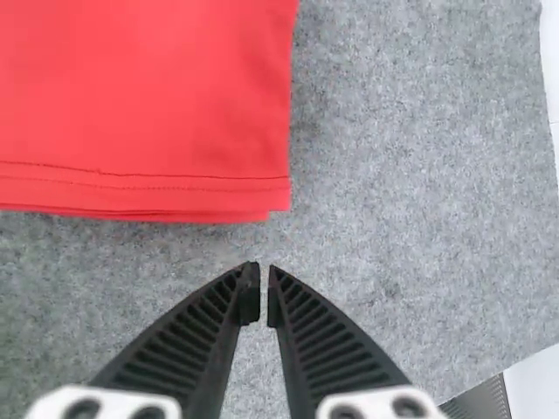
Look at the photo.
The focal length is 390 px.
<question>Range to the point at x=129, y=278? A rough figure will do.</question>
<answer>22cm.</answer>
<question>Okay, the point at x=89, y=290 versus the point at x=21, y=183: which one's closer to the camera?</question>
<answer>The point at x=21, y=183.</answer>
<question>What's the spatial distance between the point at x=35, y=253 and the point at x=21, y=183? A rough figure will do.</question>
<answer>4cm.</answer>
